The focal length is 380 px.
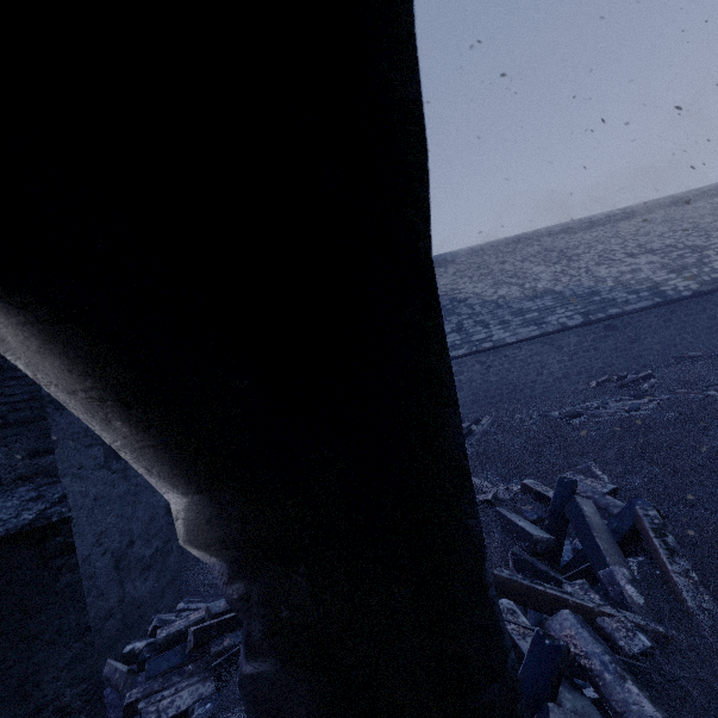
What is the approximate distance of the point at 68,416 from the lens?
4680mm

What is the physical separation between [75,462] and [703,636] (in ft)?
19.8

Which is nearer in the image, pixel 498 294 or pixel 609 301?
pixel 609 301

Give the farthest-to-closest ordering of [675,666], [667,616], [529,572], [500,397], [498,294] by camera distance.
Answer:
1. [498,294]
2. [500,397]
3. [529,572]
4. [667,616]
5. [675,666]

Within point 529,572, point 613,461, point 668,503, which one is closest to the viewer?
point 529,572

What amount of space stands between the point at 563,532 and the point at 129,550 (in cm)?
547

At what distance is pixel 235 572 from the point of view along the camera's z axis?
1270 millimetres

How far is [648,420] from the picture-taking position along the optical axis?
7.42 meters

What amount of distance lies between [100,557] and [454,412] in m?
5.41

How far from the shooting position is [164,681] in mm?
3812

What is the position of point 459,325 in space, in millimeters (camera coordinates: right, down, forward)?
(4536, -1527, 17240)

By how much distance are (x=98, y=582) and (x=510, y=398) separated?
14687 mm

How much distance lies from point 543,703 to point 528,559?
1.91 metres

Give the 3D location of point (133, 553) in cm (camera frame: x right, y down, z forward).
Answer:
(-305, 263, 519)

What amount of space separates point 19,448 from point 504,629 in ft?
11.3

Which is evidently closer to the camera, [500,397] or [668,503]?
[668,503]

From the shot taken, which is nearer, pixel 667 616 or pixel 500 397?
pixel 667 616

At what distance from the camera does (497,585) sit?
331 centimetres

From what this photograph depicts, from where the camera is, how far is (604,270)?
18213 millimetres

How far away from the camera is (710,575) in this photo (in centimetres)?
300

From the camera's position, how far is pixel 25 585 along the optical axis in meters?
2.58

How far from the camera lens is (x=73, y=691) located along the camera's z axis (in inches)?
103

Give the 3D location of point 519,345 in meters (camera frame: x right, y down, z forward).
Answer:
(6.73, -0.57, 15.95)
